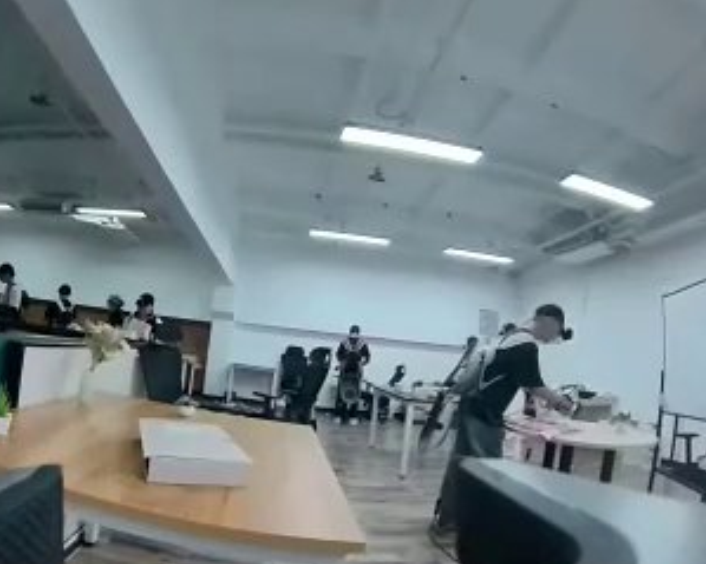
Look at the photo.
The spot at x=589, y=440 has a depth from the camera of 1.71m.
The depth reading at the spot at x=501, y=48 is 2.74m.
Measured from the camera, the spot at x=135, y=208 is 4.66m away.
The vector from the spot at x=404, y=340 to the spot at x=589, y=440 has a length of 4.60m.
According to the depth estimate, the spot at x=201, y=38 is 2.35m from the camera.
